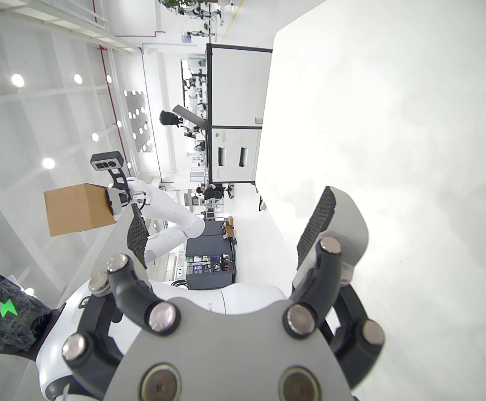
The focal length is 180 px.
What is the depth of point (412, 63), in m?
0.20
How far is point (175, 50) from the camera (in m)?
6.35
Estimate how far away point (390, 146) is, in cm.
23.6
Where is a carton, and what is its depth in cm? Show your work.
Location: (74, 209)
Opposite edges: (73, 185), (83, 231)
Size in pixels = sqrt((83 - 73)**2 + (231 - 185)**2) = 47 px
Physical size ~ 8.3 cm
Depth = focal length * physical size / size in pixels = 180 * 8.3 / 47 = 31.8 cm
